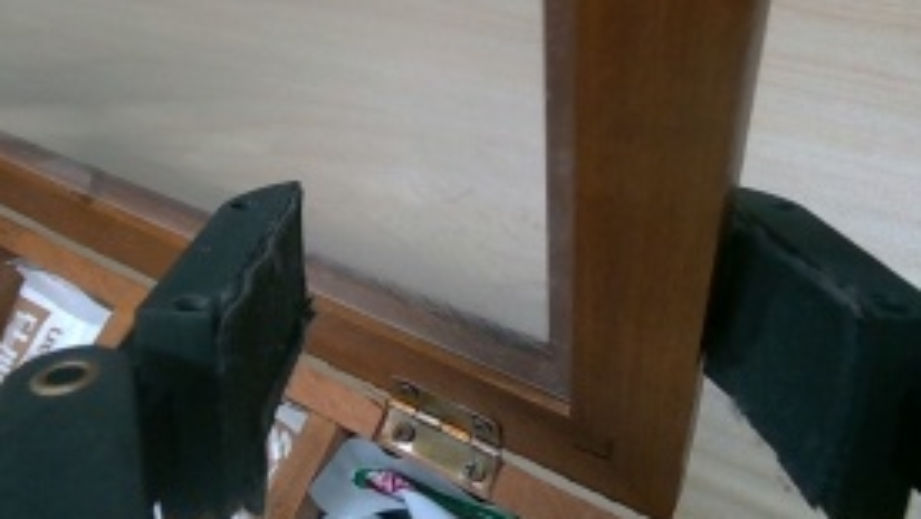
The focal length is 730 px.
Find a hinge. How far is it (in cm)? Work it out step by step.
Position in the image: (437, 430)
Edges: (386, 413), (499, 464)
Span in pixels = sqrt((499 - 386)^2 + (464 - 413)^2) = 124 px
Physical span ≈ 2.4 cm
Depth = focal length * physical span / span in pixels = 730 * 2.4 / 124 = 14.1 cm
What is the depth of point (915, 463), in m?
0.065
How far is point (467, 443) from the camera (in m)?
0.134
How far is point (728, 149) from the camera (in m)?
0.066
